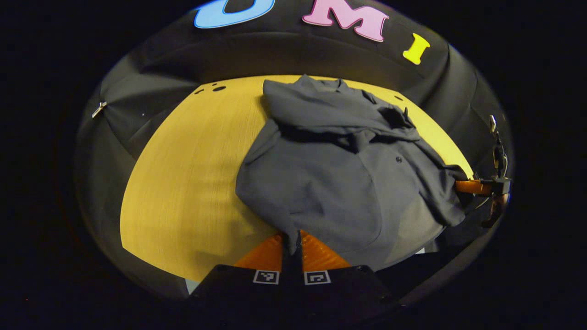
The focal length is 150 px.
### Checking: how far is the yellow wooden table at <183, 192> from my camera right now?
7.1 inches.

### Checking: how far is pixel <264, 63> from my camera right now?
17.5 inches.

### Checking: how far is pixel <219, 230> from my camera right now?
6.1 inches.

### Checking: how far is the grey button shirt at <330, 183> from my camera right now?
8.0 inches.

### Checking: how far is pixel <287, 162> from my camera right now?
8.8 inches.

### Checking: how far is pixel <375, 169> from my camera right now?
8.8 inches.

